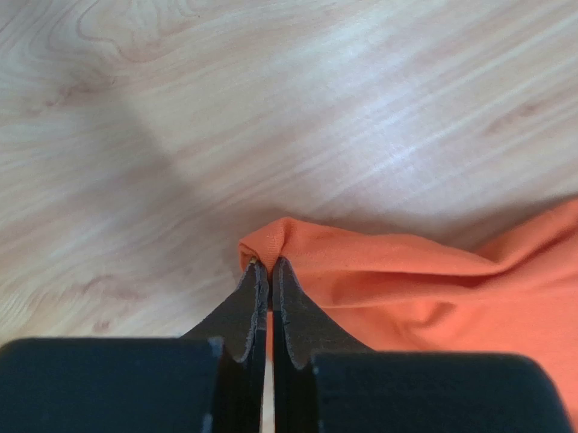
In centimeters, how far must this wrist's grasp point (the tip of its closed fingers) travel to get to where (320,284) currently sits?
3.4

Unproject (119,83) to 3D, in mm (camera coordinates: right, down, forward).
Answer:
(-59, -46, 133)

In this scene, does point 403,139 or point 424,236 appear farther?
point 424,236

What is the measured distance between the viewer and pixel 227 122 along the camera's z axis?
0.475 ft

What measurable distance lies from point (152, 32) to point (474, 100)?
0.410 ft

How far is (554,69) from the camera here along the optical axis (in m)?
0.162

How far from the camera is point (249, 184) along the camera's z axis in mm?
156

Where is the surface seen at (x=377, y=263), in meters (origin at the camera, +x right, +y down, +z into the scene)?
(0.037, 0.020, 0.166)

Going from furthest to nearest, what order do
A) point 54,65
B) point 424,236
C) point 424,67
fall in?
point 424,236 → point 424,67 → point 54,65

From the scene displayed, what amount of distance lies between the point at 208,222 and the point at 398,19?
0.343 ft

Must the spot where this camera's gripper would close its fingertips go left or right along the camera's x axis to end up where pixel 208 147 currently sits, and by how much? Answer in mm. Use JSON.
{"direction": "left", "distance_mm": 24}

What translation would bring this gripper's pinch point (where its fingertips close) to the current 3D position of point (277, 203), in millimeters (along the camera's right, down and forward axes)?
(2, -26, 12)

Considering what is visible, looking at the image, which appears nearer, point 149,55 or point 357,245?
point 149,55

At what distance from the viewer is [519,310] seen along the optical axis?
0.201 metres

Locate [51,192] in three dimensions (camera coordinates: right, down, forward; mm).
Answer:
(-89, -9, 142)

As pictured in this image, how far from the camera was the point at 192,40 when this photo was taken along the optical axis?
13.2 cm

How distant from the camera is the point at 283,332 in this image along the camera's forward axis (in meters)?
0.079

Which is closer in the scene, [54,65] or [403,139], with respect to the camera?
[54,65]

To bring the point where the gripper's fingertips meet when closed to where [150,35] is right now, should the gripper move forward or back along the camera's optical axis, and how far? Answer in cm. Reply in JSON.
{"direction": "back", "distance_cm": 2.0}

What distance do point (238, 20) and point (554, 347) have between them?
230mm

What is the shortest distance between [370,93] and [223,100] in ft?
0.184

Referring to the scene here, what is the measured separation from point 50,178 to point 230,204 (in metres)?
0.067

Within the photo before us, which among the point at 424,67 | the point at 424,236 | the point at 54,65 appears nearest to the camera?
the point at 54,65

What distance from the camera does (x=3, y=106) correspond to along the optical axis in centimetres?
12.8

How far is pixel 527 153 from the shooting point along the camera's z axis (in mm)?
175

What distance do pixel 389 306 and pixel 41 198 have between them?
156mm

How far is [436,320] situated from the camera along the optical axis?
0.642 feet
